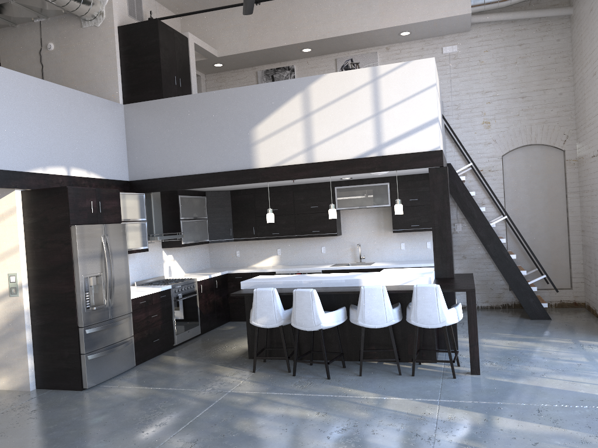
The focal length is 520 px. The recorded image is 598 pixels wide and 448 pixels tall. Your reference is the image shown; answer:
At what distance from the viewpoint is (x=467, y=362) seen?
565cm

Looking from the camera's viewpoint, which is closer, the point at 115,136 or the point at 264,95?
the point at 264,95

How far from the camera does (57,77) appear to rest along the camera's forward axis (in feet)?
25.4

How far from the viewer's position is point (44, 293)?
5.61m

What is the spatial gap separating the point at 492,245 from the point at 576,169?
1.98 metres

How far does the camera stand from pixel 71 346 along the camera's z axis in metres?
5.53

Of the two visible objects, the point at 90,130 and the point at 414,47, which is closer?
the point at 90,130

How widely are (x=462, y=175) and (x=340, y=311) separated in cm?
425

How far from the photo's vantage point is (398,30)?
27.2 feet

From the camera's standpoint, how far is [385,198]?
8.35m

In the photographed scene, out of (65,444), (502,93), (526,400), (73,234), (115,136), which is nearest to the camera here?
(65,444)

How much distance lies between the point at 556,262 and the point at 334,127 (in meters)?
4.52

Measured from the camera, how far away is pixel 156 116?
287 inches

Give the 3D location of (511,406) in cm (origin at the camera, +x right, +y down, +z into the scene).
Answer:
(177, 146, 432)

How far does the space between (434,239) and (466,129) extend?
10.6ft

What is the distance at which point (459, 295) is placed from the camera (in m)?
8.77

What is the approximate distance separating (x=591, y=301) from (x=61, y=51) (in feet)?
28.8

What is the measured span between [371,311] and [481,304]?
4.08 meters

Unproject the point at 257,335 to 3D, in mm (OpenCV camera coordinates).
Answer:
(-467, 1161, 5788)

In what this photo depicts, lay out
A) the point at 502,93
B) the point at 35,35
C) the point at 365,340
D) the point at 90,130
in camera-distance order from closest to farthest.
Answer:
the point at 365,340 → the point at 90,130 → the point at 35,35 → the point at 502,93

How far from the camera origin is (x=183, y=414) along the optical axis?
4628 mm

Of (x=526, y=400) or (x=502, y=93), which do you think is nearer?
(x=526, y=400)

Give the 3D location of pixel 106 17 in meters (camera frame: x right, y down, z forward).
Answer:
(-2.77, -3.09, 7.45)
